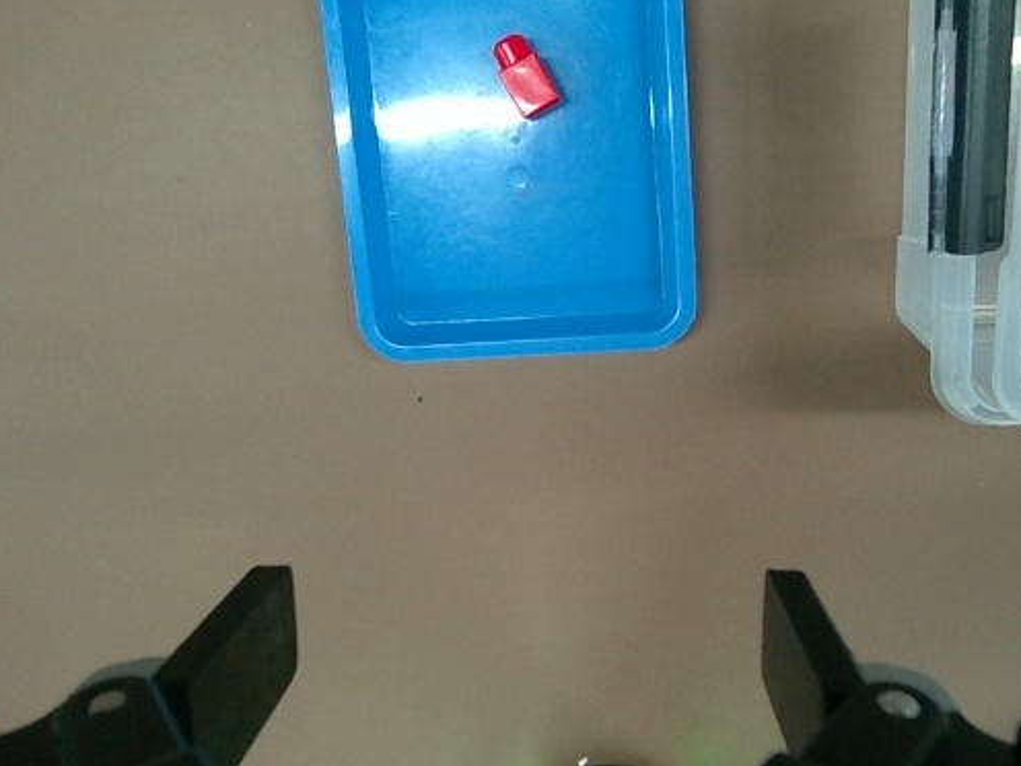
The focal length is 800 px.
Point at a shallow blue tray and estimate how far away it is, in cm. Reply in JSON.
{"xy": [377, 122], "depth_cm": 62.4}
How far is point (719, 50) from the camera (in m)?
0.598
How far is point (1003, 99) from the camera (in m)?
0.434
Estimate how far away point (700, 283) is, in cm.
63.3
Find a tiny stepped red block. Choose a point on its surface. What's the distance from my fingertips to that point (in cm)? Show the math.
Where the fingertips would meet: pixel (528, 617), depth ≈ 16.4 cm
Tiny stepped red block: pixel (525, 79), depth ≈ 58.4 cm
Forward = object depth - fingertip depth = 58.4 - 16.4 = 42.0 cm
Right of the fingertips ≈ -2.8 cm
Down from the fingertips ≈ -23.5 cm
Total distance = sqrt(forward^2 + right^2 + down^2) = sqrt(42.0^2 + (-2.8)^2 + (-23.5)^2) = 48.2 cm
